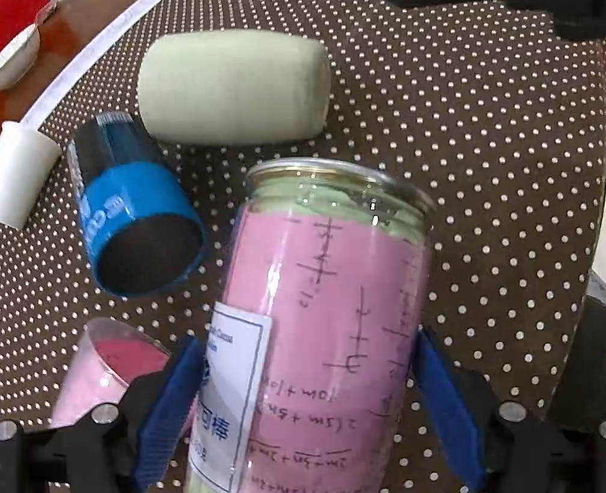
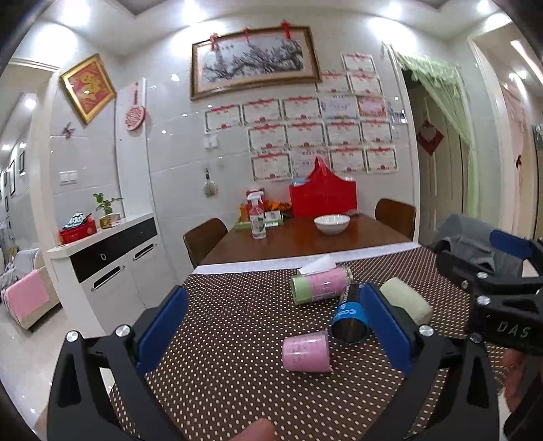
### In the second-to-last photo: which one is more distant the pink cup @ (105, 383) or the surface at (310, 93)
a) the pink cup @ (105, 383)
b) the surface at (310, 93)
b)

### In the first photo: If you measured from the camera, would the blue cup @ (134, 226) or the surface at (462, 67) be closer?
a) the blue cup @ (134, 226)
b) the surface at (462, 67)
a)

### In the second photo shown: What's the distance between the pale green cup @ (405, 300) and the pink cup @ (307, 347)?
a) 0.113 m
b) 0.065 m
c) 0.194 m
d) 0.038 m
c)

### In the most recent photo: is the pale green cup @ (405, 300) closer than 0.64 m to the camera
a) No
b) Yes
b)

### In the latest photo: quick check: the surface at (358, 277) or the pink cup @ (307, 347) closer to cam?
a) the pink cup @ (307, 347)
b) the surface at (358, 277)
a)

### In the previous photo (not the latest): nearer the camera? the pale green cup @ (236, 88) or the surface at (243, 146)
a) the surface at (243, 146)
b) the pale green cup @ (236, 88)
b)

